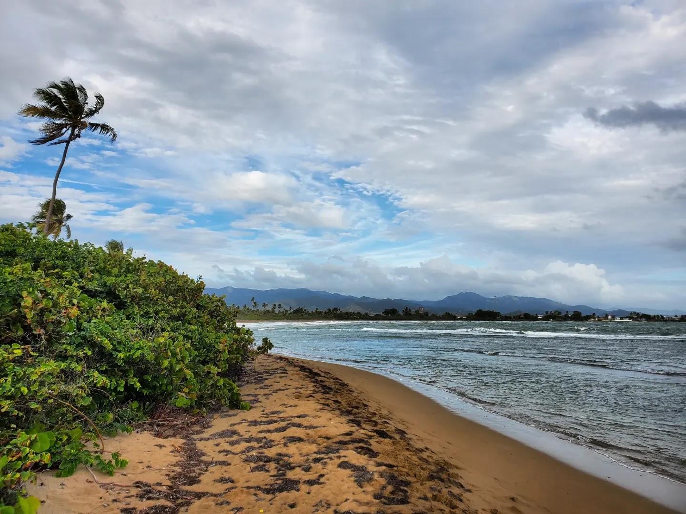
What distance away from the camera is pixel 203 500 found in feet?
12.6

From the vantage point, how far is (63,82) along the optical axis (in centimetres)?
1620

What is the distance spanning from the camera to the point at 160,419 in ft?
19.1

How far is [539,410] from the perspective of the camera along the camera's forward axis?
30.5 feet

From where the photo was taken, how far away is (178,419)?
5973 mm

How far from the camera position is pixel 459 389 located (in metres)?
11.8

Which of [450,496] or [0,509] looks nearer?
[0,509]

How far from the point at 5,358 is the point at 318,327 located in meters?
57.6

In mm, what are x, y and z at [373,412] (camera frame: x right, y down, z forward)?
(670, 3454, 8016)

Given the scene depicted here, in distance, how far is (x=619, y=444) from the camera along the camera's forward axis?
7055 millimetres

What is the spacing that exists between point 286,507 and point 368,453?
170 cm

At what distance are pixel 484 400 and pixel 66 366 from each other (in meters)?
9.86

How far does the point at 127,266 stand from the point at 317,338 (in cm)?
2891

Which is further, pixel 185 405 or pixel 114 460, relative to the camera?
pixel 185 405

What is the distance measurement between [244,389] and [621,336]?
1618 inches

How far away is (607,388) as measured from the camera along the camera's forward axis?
12.1 metres

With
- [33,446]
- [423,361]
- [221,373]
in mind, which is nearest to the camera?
[33,446]

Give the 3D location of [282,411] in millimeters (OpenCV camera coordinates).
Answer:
(-1157, 2976, 6949)

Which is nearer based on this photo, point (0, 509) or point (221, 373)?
point (0, 509)

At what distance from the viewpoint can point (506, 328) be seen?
6031 cm

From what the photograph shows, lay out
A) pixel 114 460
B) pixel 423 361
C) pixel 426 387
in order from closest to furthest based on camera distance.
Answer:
pixel 114 460 < pixel 426 387 < pixel 423 361

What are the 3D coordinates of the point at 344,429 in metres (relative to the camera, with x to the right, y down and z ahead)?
(0.03, 2.92, 6.13)

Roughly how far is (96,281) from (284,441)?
415 centimetres
